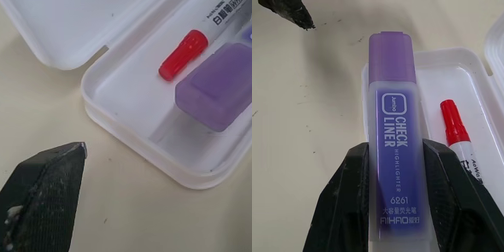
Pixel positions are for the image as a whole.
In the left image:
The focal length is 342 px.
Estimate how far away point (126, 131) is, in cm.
16.6
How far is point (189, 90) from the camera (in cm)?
14.5
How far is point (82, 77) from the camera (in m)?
0.18
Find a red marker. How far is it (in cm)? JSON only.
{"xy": [184, 55], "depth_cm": 18.7}
